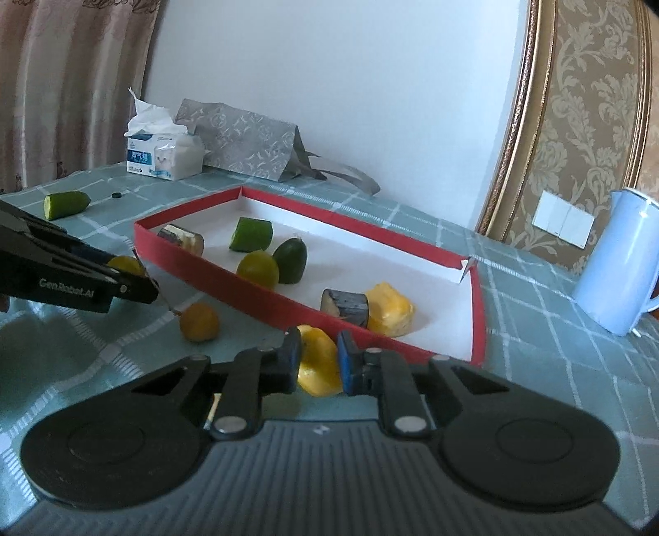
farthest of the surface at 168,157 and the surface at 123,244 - The surface at 168,157
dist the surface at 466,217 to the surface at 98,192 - 829 millimetres
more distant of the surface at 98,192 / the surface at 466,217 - The surface at 466,217
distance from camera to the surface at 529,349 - 259 millimetres
